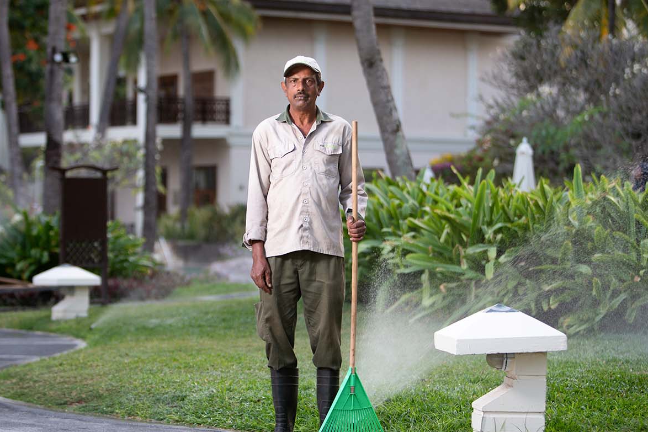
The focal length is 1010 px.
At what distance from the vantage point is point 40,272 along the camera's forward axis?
1517 cm

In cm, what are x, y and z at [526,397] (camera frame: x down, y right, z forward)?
(90, 100, 503)

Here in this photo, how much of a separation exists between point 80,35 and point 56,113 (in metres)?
15.3

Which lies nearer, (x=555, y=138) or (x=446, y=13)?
(x=555, y=138)

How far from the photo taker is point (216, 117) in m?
29.8

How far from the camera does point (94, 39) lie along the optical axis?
3257 centimetres

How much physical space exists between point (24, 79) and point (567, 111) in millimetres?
21118

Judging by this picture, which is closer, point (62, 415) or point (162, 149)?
point (62, 415)

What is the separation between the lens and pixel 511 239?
30.9ft

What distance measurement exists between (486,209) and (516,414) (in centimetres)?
478

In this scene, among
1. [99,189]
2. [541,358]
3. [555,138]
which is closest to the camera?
[541,358]

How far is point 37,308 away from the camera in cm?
1482

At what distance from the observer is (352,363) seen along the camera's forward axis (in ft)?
16.2

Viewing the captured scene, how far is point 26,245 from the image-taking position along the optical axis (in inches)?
607

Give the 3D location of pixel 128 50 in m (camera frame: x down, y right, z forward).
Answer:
(-4.88, -5.75, 29.71)

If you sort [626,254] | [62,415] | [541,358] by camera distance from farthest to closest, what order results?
[626,254]
[62,415]
[541,358]

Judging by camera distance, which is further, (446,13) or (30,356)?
(446,13)

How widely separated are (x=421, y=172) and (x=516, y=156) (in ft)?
7.52

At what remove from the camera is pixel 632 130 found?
16394 millimetres

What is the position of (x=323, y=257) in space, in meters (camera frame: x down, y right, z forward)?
(0.21, 0.00, 5.14)

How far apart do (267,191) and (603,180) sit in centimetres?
484

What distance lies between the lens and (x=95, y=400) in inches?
269

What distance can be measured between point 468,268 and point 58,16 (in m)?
10.9
